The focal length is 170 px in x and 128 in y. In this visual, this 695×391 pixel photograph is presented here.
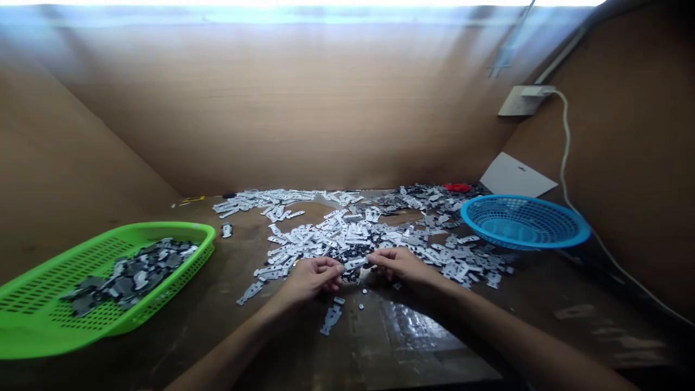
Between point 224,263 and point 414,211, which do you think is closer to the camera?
point 224,263

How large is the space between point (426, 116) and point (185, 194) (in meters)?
0.945

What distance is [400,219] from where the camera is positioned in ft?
1.754

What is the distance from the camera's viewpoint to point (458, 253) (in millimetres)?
410

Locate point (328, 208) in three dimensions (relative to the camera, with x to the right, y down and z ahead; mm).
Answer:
(-79, 65, 596)

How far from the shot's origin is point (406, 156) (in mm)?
633

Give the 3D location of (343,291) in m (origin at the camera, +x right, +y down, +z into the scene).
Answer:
(-0.016, 0.264, 0.348)

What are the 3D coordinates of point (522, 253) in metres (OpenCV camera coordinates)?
(0.424, 0.197, 0.422)

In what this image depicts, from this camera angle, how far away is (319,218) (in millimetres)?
546

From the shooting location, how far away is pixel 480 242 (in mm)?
449

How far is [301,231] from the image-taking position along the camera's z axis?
489 millimetres

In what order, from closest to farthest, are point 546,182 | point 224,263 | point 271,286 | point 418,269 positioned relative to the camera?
point 418,269 < point 271,286 < point 224,263 < point 546,182

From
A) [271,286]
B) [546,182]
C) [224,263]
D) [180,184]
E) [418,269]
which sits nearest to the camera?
[418,269]

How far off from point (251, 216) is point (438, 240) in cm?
57.8

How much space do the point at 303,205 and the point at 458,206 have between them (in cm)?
53.4

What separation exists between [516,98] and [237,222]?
3.055ft

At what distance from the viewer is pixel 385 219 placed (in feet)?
1.759

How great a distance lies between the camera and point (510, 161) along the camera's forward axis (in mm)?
572

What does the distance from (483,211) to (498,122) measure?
38.0 centimetres

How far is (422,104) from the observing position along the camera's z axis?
1.695 feet

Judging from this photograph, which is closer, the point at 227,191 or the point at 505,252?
the point at 505,252

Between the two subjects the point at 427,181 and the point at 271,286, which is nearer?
the point at 271,286

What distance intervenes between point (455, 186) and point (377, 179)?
301 mm
